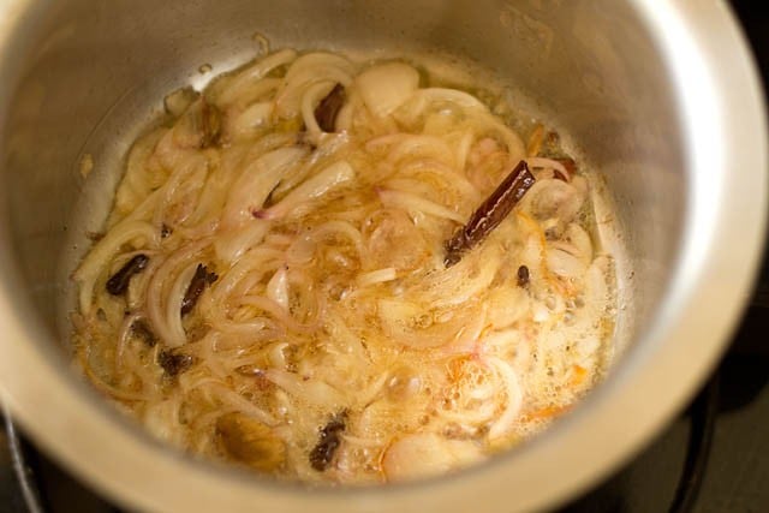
the sliced onion located at 161,290 depth	35 cm
the whole spice located at 489,213 depth estimate	36 cm
straight-line distance the whole spice located at 489,213 to the sliced onion located at 161,290	10 cm
